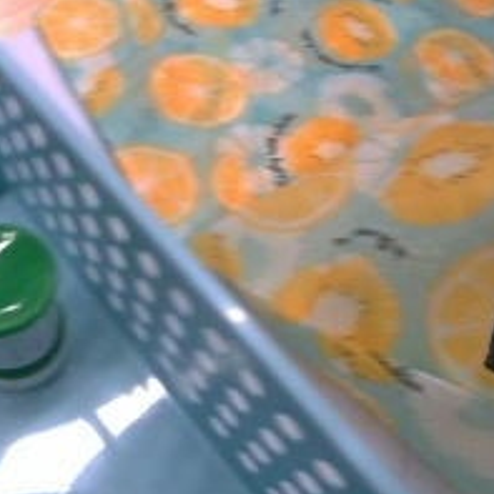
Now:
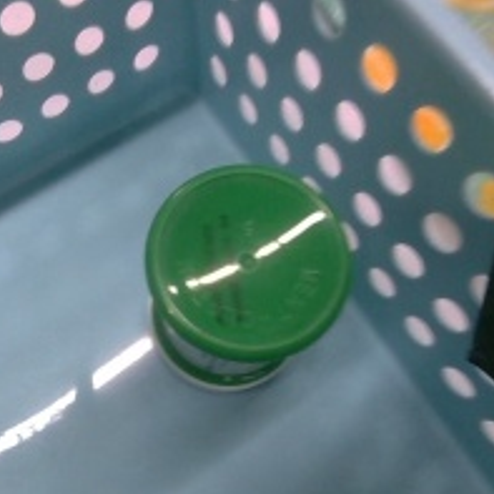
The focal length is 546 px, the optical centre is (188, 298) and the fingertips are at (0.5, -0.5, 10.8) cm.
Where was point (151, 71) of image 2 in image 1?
out of view
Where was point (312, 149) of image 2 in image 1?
[75, 218]
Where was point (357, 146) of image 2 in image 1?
[99, 213]
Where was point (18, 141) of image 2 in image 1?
out of view
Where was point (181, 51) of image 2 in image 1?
out of view
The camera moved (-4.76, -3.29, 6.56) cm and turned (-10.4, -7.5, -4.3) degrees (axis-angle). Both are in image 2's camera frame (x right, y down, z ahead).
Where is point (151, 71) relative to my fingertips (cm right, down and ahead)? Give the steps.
Same point in image 1: out of view, so can't triangulate
Depth by eye ≈ 16.0 cm
Right of the camera = (x - centre x) * depth / focal length = (151 - 188) * 16.0 / 546 = -1.1 cm
Down from the camera = (y - centre y) * depth / focal length = (71 - 298) * 16.0 / 546 = -6.7 cm
From the fingertips = (right, down, depth) - fingertips = (-1.1, -6.7, 16.0) - (0.5, -0.5, 10.8) = (-1.6, -6.2, 5.2) cm
If I closed now, would that point be between the fingertips? no
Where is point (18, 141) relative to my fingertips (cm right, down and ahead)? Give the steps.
Same point in image 1: out of view, so can't triangulate
Depth by eye ≈ 15.6 cm
Right of the camera = (x - centre x) * depth / focal length = (18 - 188) * 15.6 / 546 = -4.9 cm
Down from the camera = (y - centre y) * depth / focal length = (141 - 298) * 15.6 / 546 = -4.5 cm
From the fingertips = (right, down, depth) - fingertips = (-4.9, -4.5, 15.6) - (0.5, -0.5, 10.8) = (-5.4, -4.0, 4.8) cm
If I closed now, would that point be between the fingertips? no
